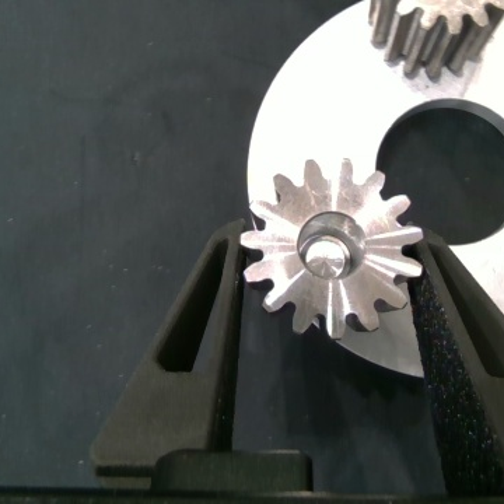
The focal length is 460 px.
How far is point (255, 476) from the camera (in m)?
0.060
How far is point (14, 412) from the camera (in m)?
0.161
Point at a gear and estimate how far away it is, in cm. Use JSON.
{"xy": [333, 237], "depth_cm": 10.2}
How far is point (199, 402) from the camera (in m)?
0.071
